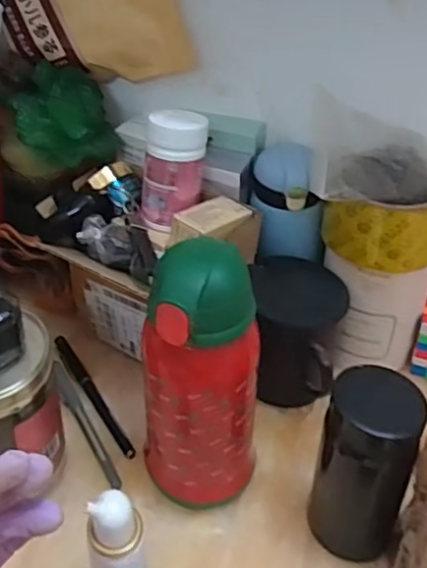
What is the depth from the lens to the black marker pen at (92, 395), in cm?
54.3
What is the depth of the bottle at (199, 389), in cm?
42.5
